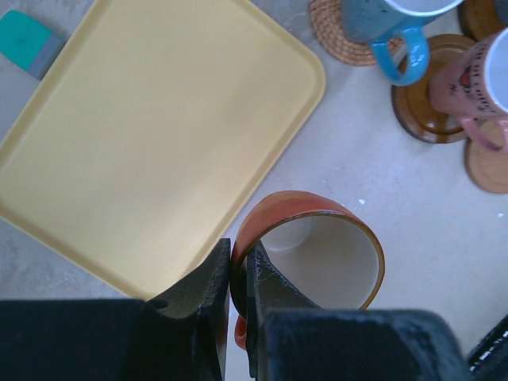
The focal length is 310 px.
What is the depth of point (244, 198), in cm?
31.7
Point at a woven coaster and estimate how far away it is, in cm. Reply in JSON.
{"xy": [325, 11], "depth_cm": 30.2}
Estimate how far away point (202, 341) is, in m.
0.055
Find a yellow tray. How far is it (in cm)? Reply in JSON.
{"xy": [170, 103], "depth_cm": 30.4}
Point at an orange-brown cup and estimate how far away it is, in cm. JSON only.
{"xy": [309, 234], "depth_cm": 17.3}
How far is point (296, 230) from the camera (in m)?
0.174
